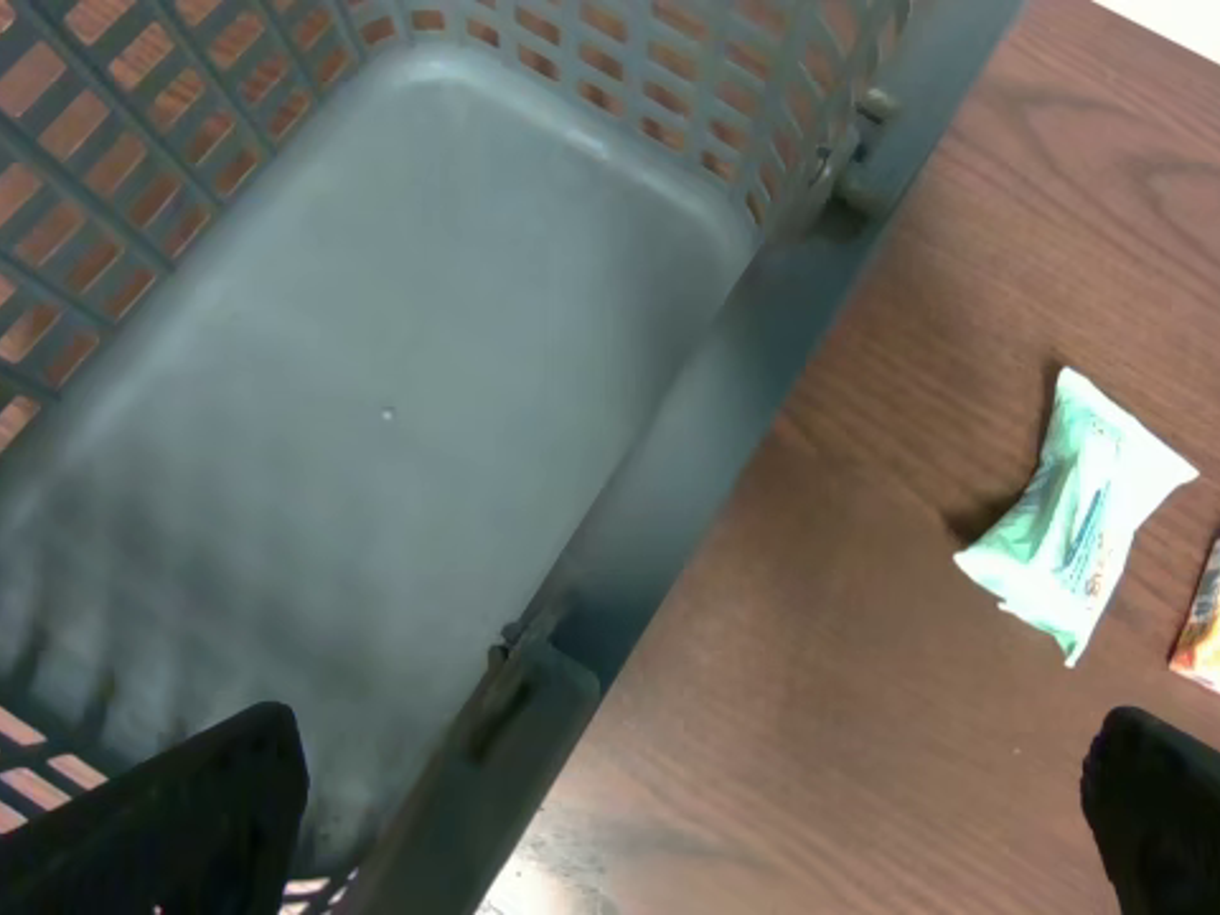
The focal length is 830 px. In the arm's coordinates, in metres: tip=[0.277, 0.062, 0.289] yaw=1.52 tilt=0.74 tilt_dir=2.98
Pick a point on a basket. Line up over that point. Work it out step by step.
Basket: at (230, 507)
Where the gripper would land: (618, 705)
Gap right in the picture ≈ -0.177 m
Gap up in the picture ≈ 0.084 m
Picture right, in the arm's axes = (cos(yaw), sin(yaw)) = (cos(1.52), sin(1.52)) = (0.051, 0.999)
Picture up, in the arm's axes = (-sin(yaw), cos(yaw)) = (-0.999, 0.051)
Move = gap right × picture right + gap up × picture up = -0.177 × (0.051, 0.999) + 0.084 × (-0.999, 0.051) = (-0.093, -0.173) m
Target = tip + move = (0.277, 0.062) + (-0.093, -0.173) = (0.184, -0.111) m
Distance to move = √((-0.093)² + (-0.173)²) = 0.196 m
Lined up before the move (within 0.02 m)? 0.196 ≥ 0.02, so no
